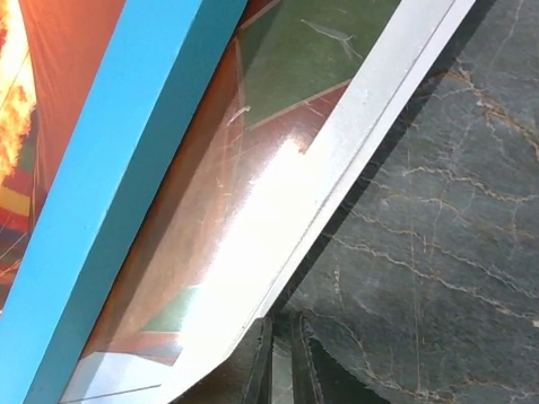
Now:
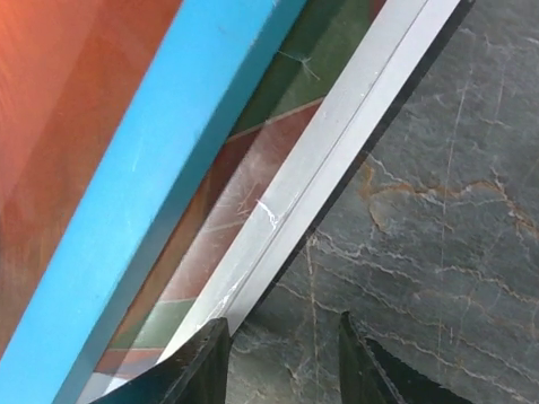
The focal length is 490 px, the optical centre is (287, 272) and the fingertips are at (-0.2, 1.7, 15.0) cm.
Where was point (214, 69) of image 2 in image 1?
out of view
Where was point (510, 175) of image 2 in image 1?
[475, 61]
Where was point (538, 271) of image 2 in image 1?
[515, 164]
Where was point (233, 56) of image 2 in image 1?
out of view
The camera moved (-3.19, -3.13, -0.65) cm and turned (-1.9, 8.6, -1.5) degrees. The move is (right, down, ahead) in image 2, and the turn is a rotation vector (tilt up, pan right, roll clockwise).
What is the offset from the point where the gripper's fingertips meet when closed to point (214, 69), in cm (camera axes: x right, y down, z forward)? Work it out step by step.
Match in image 1: out of view, so can't triangulate
Depth: about 13.6 cm
Right of the camera = (x - centre x) * depth / focal length = (214 - 287) * 13.6 / 490 = -2.0 cm
Down from the camera = (y - centre y) * depth / focal length = (69 - 272) * 13.6 / 490 = -5.6 cm
Offset = (right, down, depth) - fingertips = (-2.0, -5.6, 13.6) - (-0.2, 1.7, 15.0) = (-1.8, -7.3, -1.4) cm
If I closed now, would that point be between the fingertips? no
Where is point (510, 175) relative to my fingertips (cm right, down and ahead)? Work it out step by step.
Match in image 1: (475, 61)
Lens distortion: small
Corrected for the turn = (475, 61) rotated by (1.9, -8.6, 1.5) degrees = (402, 55)
Shift in y = 55 - 175 = -120 px
Pixels from centre = 55 - 272 = -217 px
Depth = (focal length * move down - pixels from centre * move ahead) / shift = (490 * (-3.13) - (-217) * (-0.65)) / (-120) = (-1533.7 - 141.05) / (-120) = -1674.75 / (-120) = 14.0 cm
Right of the camera = (x - centre x) * depth / focal length = (510 - 287) * 14.0 / 490 = 6.4 cm
Down from the camera = (y - centre y) * depth / focal length = (175 - 272) * 14.0 / 490 = -2.8 cm
Offset = (right, down, depth) - fingertips = (6.4, -2.8, 14.0) - (-0.2, 1.7, 15.0) = (6.6, -4.5, -1.0) cm
If I closed now, would that point be between the fingertips? no
